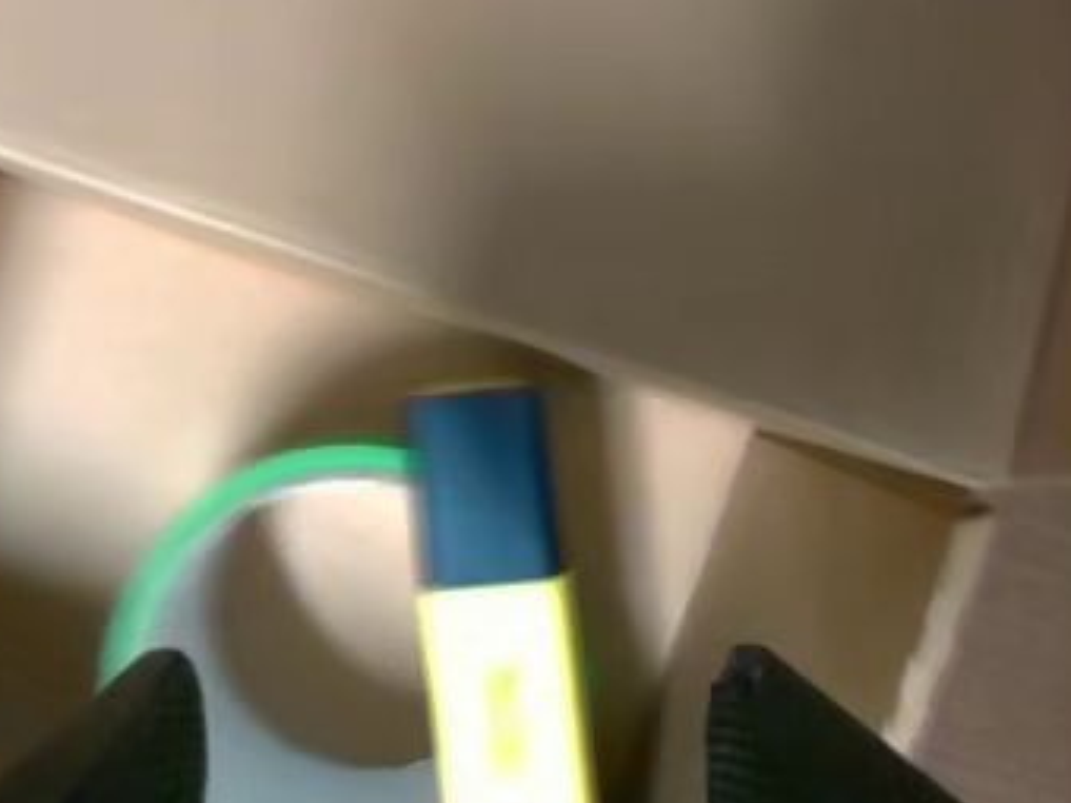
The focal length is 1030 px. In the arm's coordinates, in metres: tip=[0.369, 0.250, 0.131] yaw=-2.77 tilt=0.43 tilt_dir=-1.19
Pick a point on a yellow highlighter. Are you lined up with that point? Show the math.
Yellow highlighter: pixel (497, 614)
Spot straight below the gripper: (451, 569)
Error right in the picture ≈ 0.007 m
Error up in the picture ≈ -0.007 m
Picture right, in the arm's axes = (cos(yaw), sin(yaw)) = (cos(-2.77), sin(-2.77)) = (-0.932, -0.363)
Picture up, in the arm's axes = (-sin(yaw), cos(yaw)) = (0.363, -0.932)
Move = error right × picture right + error up × picture up = 0.007 × (-0.932, -0.363) + (-0.007) × (0.363, -0.932) = (-0.009, 0.004) m
New position = tip + move = (0.369, 0.250) + (-0.009, 0.004) = (0.360, 0.254) m
Distance to move = √((-0.009)² + 0.004²) = 0.010 m
Lined up (within 0.02 m)? 0.010 < 0.02, so yes
